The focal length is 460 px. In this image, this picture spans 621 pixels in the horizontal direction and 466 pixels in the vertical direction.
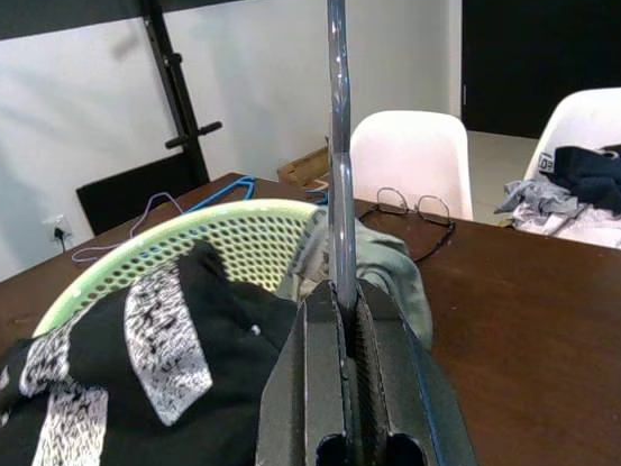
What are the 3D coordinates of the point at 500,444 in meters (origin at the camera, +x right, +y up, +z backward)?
(0.138, -0.154, -0.336)

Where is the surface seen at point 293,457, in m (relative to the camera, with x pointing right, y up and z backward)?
(-0.003, -0.031, -0.064)

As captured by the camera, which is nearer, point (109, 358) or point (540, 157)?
point (109, 358)

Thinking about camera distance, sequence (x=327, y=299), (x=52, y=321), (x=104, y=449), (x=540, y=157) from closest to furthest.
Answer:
(x=327, y=299) → (x=104, y=449) → (x=52, y=321) → (x=540, y=157)

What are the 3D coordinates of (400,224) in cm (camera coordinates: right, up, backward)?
(12.9, 1.4, -67.3)

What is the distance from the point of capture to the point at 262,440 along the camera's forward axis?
0.068 meters

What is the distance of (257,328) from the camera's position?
30.6cm

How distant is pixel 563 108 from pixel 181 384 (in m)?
1.010

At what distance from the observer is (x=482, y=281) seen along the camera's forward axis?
0.517m

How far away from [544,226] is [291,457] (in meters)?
0.888

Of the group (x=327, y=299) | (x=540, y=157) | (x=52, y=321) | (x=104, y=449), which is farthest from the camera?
(x=540, y=157)

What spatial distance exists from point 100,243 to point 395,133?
578 millimetres

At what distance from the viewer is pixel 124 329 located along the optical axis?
0.272 meters

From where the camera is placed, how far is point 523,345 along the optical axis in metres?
0.419

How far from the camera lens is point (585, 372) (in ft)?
1.257

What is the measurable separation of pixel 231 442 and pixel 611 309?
0.385 metres

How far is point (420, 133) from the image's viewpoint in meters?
0.860

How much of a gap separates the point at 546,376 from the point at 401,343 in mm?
367

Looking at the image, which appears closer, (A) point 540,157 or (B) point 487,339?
(B) point 487,339

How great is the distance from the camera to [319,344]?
0.272ft

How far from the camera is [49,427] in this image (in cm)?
27.8

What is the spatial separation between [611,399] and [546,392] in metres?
0.045

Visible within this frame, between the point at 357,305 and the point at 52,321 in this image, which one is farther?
the point at 52,321
